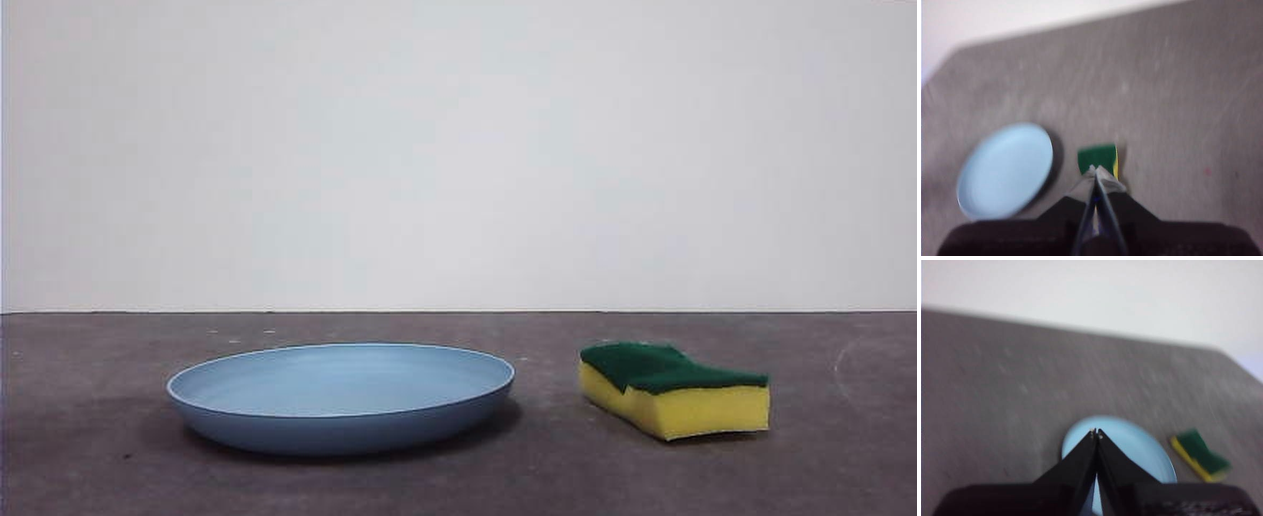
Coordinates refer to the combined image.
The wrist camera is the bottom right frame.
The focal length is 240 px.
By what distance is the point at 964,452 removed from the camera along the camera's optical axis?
35.5 centimetres

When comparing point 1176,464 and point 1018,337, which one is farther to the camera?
point 1018,337

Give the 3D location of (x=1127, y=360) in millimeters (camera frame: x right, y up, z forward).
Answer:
(96, 87, 753)

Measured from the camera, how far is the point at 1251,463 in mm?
554

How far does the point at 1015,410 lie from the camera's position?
17.67 inches

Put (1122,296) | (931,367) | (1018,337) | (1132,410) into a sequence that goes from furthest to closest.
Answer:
1. (1122,296)
2. (1018,337)
3. (1132,410)
4. (931,367)

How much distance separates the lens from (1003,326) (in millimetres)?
673

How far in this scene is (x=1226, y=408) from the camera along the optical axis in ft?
2.337

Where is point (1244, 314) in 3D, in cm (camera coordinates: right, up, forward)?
(61.8, 31.2, 101.9)

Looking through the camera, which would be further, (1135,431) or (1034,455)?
(1135,431)

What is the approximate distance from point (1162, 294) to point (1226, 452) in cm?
55.3

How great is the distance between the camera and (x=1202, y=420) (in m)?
0.629

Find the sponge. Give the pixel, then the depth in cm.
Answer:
(1200,454), 48.4 cm

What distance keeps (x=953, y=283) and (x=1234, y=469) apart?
2.607 feet

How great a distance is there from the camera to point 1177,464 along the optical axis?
0.478 metres

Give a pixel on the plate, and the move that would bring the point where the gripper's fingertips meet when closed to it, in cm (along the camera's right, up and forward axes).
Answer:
(1135, 447), offset (7.4, -8.6, 33.0)

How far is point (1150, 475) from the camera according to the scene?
0.270ft

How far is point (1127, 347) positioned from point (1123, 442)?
0.445 m

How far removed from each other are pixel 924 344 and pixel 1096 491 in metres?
0.455
